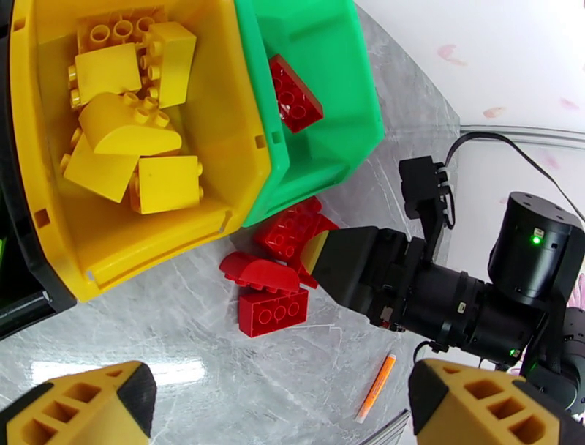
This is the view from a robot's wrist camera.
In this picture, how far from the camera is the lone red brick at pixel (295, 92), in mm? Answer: 224 mm.
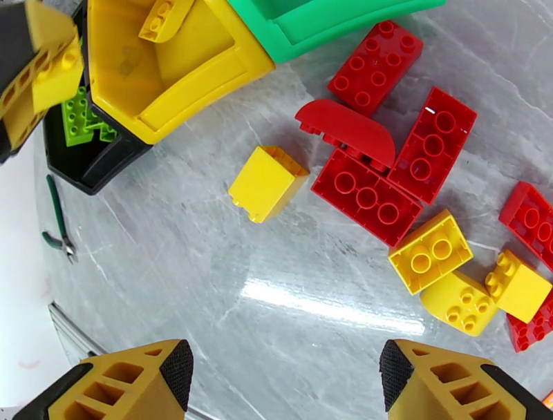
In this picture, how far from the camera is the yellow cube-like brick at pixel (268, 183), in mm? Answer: 180 mm.
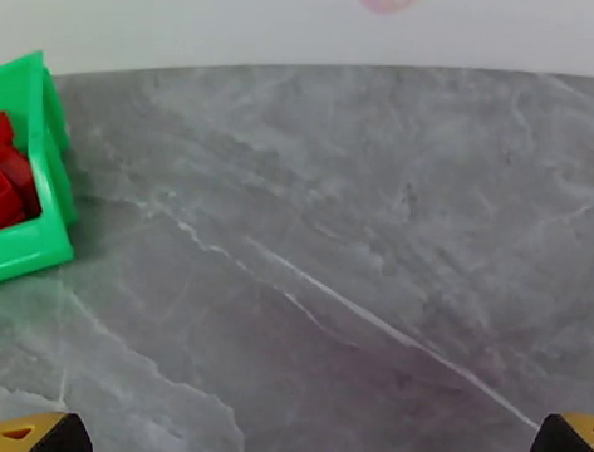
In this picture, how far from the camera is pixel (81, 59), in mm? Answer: 479 mm.
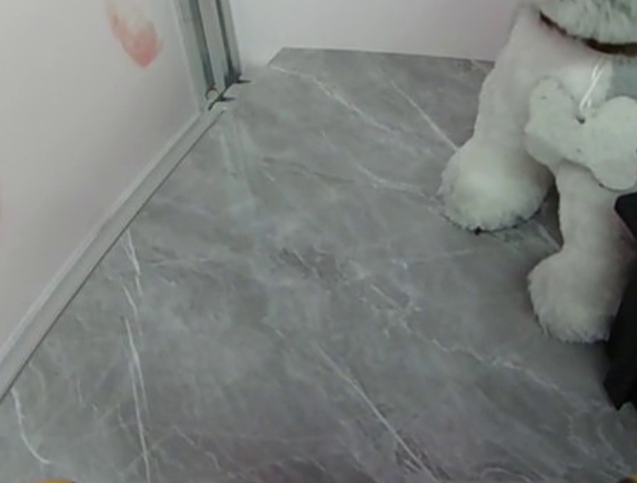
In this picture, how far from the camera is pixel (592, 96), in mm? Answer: 196 mm.
